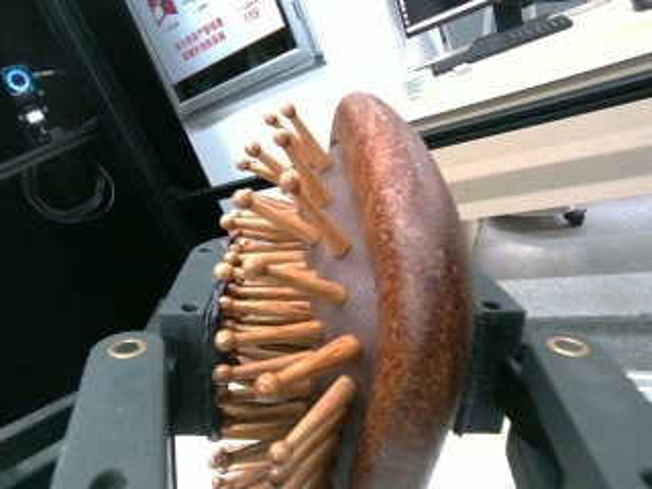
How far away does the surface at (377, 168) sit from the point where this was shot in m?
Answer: 0.07 metres
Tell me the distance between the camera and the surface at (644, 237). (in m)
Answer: 1.57 metres
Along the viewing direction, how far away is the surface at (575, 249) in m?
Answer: 1.64 metres
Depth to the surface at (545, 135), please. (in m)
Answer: 1.20 metres
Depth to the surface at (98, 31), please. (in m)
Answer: 1.25 metres
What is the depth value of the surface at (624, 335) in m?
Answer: 1.26 metres
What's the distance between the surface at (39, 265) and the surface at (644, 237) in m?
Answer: 1.93 metres
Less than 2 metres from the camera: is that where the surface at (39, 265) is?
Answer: Yep
